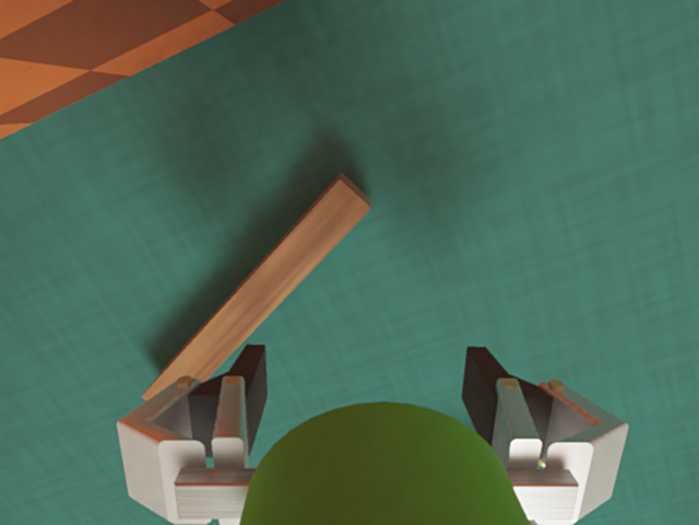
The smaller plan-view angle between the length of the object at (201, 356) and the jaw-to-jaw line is 48°.
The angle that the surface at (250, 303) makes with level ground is 0°.
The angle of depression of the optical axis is 70°.
